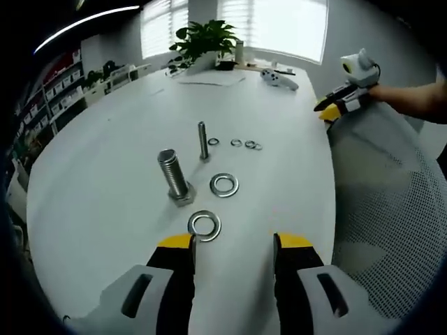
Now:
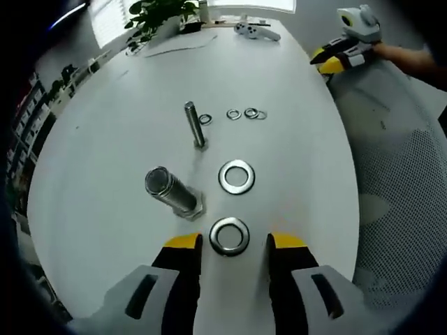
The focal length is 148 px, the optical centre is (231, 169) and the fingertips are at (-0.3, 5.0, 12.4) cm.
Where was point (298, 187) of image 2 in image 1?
[274, 203]
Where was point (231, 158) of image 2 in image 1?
[225, 171]
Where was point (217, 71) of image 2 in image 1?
[235, 108]
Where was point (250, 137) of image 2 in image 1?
[244, 160]
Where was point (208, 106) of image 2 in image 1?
[219, 132]
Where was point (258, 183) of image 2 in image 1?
[240, 193]
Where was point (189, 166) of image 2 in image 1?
[190, 171]
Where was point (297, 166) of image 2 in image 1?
[278, 188]
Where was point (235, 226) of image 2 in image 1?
[211, 219]
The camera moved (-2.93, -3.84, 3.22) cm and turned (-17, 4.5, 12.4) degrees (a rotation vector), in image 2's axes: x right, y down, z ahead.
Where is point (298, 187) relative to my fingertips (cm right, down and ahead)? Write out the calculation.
Same point in image 1: (274, 203)
Lens distortion: small
Without the rotation = (274, 203) rotated by (17, -4.5, -12.4) degrees = (263, 150)
Parallax in y = 150 - 187 = -37 px
Pixels from centre = 150 - 169 = -19 px
Depth = (focal length * move down - pixels from centre * move ahead) / parallax = (148 * (-3.84) - (-19) * 3.22) / (-37) = (-568.32 - (-61.18)) / (-37) = -507.14 / (-37) = 13.7 cm
Right of the camera ≈ 6.7 cm
Down from the camera ≈ 1.8 cm
Offset = (right, down, depth) - fingertips = (6.7, 1.8, 13.7) - (-0.3, 5.0, 12.4) = (7.0, -3.2, 1.3) cm
Would the fingertips close on that exact spot? no
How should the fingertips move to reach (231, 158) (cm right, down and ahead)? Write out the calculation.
Same point in image 1: (225, 171)
Lens distortion: small
Without the rotation = (225, 171) rotated by (17, -4.5, -12.4) degrees = (209, 129)
Parallax in y = 129 - 158 = -29 px
Pixels from centre = 129 - 169 = -40 px
Depth = (focal length * move down - pixels from centre * move ahead) / parallax = (148 * (-3.84) - (-40) * 3.22) / (-29) = (-568.32 - (-128.8)) / (-29) = -439.52 / (-29) = 15.2 cm
Right of the camera = (x - centre x) * depth / focal length = (231 - 231) * 15.2 / 148 = 0.0 cm
Down from the camera = (y - centre y) * depth / focal length = (158 - 169) * 15.2 / 148 = -1.1 cm
Offset = (right, down, depth) - fingertips = (0.0, -1.1, 15.2) - (-0.3, 5.0, 12.4) = (0.3, -6.1, 2.8) cm
Would the fingertips close on that exact spot? no
